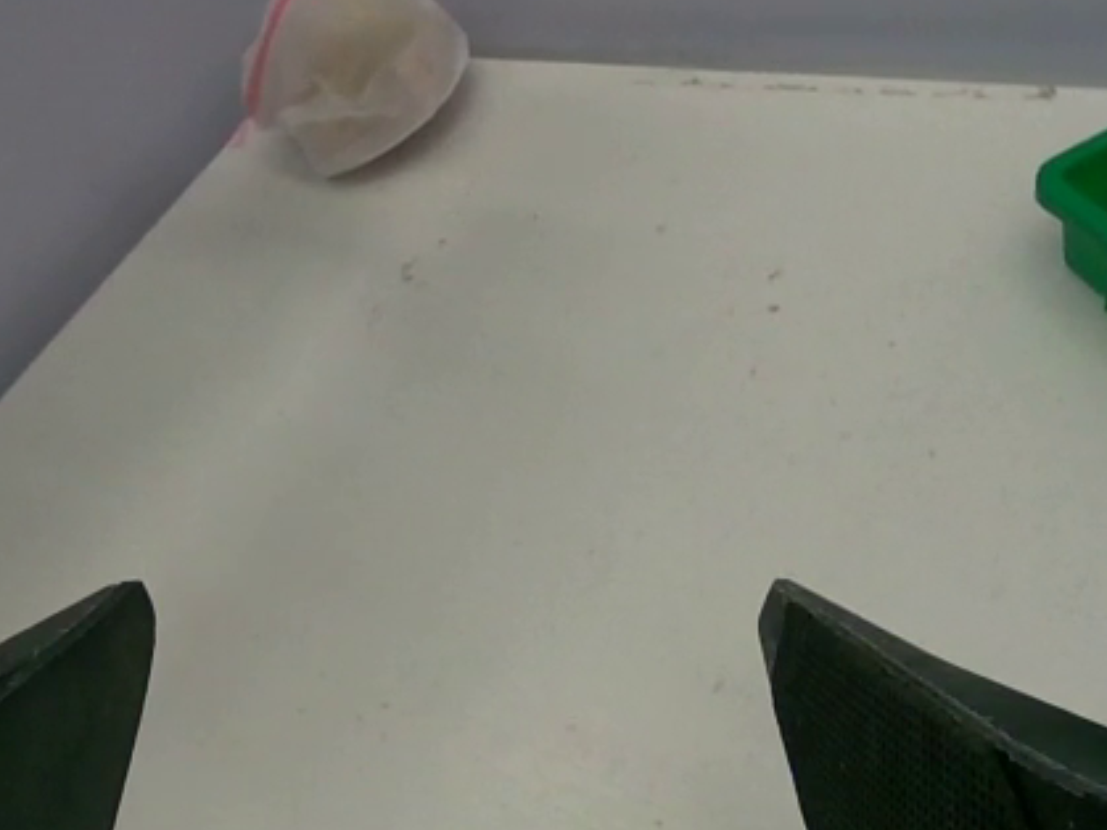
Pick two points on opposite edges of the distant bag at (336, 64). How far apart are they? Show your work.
True span: about 13.8 cm
Opposite edges: (268, 15), (422, 126)
Span in pixels = sqrt((422 - 268)^2 + (126 - 15)^2) = 190 px
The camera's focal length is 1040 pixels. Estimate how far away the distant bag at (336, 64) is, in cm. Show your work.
Depth = focal length * true span / span in pixels = 1040 * 13.8 / 190 = 75.5 cm
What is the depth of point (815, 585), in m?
0.488
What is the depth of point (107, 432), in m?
0.764
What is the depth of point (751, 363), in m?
0.578
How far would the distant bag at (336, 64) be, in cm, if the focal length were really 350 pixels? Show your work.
Depth = focal length * true span / span in pixels = 350 * 13.8 / 190 = 25.4 cm
